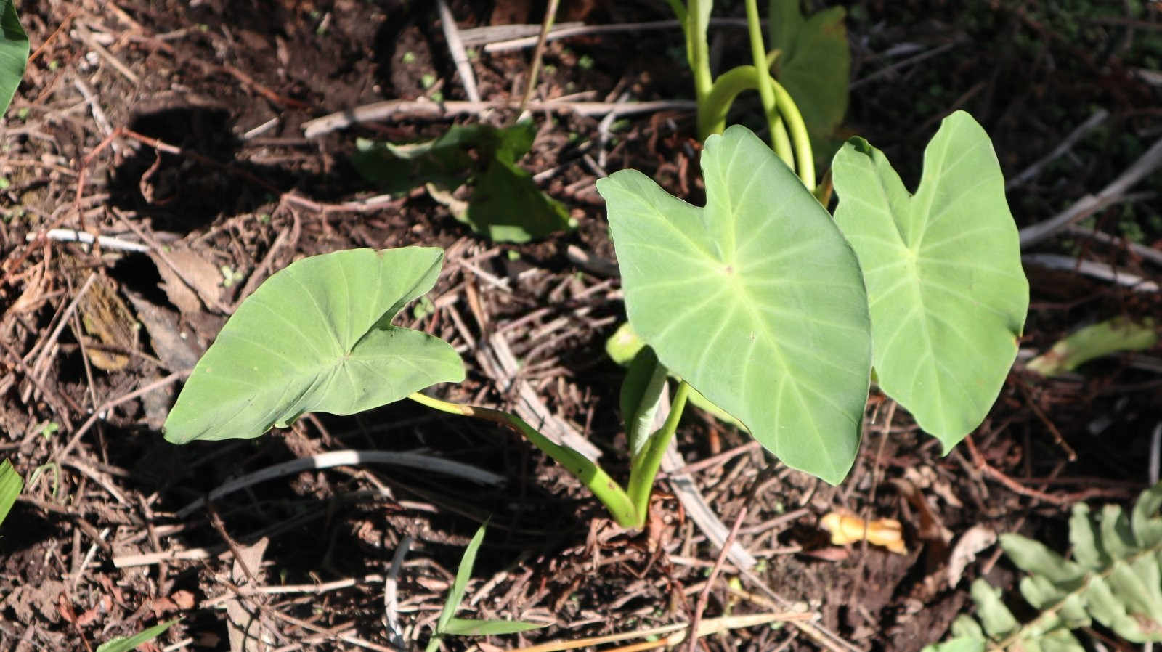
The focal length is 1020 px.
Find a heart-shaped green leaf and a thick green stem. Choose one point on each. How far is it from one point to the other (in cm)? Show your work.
Heart-shaped green leaf: at (751, 300), depth: about 63.5 cm
Thick green stem: at (555, 452), depth: about 70.0 cm
Offset in the image plane: about 16.1 cm
Depth offset = 70.0 - 63.5 = 6.5 cm
Straight-line distance = sqrt(offset in the image plane^2 + depth offset^2) = sqrt(16.1^2 + 6.5^2) = 17.4 cm
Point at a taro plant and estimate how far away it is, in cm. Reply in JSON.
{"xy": [688, 311], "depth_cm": 61.0}
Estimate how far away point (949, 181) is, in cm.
71.1
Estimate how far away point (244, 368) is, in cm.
63.2
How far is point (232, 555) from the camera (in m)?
0.769
